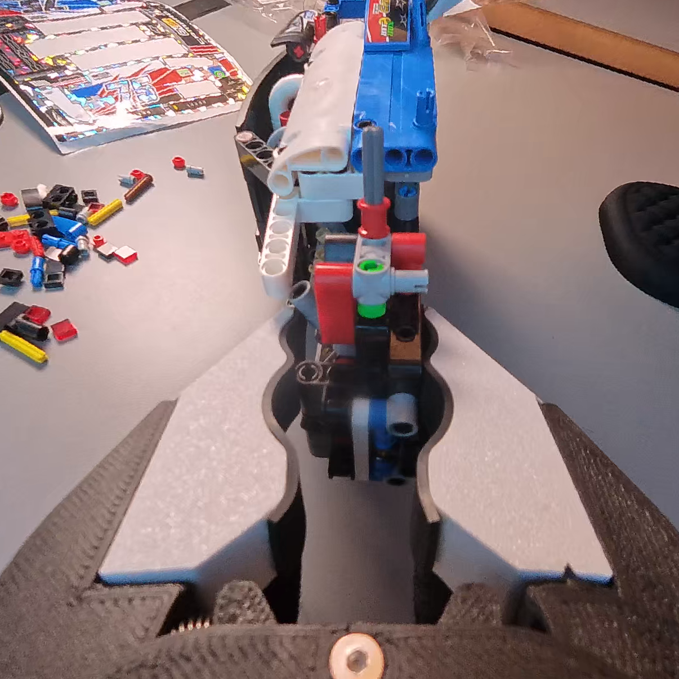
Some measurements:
Tell me the distance from the camera to the sticker sheet located at (89,58). Round it. Tell me briefly. Close to 34 cm.
Which of the two, the grey table located at (551,339) or the part-built lego car model located at (396,88), is further from the camera? Tell me briefly. The grey table is further away.
please estimate depth for the spot at pixel (105,255)
Round it. Tell me briefly. It's 24 cm away.
Which is farther away in this picture, the spot at pixel (150,114) or the spot at pixel (60,536)? Tell me briefly. The spot at pixel (150,114) is deeper.
Need the farther of the spot at pixel (607,166) and the spot at pixel (666,571) from the camera. Tell me briefly. The spot at pixel (607,166) is the more distant one.
Depth of the spot at pixel (247,386) from the viewer? Round it. Tell me briefly. It's roughly 10 cm from the lens.
In this picture, how far from the camera is the spot at pixel (286,496)? Round it. Tell me briefly. The spot at pixel (286,496) sits about 7 cm away.
